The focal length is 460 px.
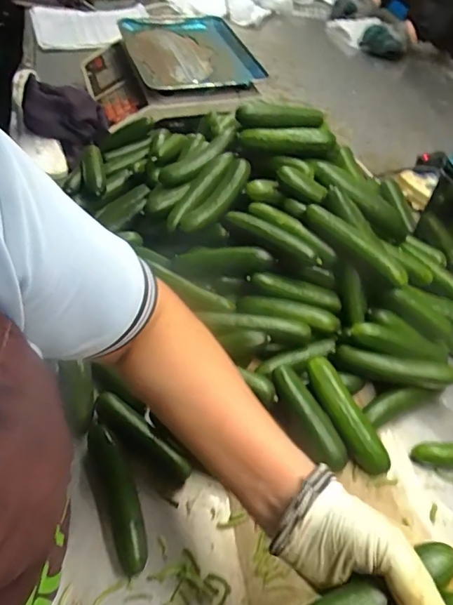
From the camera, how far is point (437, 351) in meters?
0.55

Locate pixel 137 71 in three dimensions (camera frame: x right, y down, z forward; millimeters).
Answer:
(-170, -438, 880)

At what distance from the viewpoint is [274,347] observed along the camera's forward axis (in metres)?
0.57

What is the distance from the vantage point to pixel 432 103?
44.17 inches

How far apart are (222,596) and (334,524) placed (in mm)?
184

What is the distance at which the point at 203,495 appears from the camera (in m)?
0.47

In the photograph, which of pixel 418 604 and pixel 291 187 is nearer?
pixel 418 604

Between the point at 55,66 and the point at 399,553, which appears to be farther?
the point at 55,66

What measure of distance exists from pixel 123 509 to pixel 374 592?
0.784 ft

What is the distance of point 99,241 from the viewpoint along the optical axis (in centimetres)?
33.1

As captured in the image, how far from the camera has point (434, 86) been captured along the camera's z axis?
44.91 inches

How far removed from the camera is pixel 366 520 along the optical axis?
0.29m

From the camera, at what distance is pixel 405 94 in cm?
117.0

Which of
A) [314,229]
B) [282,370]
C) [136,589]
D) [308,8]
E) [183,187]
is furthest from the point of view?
[308,8]

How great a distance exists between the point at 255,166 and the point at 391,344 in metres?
0.30

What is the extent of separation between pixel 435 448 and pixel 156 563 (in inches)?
12.27

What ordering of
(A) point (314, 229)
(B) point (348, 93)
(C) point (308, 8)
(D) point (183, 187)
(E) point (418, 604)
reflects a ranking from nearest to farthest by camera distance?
(E) point (418, 604) → (A) point (314, 229) → (D) point (183, 187) → (B) point (348, 93) → (C) point (308, 8)

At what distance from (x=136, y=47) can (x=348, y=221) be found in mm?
651

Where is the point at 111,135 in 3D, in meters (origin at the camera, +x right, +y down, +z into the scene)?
(-0.201, -0.291, 0.809)

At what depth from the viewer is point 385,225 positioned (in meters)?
0.63

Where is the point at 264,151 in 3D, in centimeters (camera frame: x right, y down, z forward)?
(5.1, -20.3, 62.2)

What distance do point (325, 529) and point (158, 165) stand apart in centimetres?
54.0

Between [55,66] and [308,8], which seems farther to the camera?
[308,8]
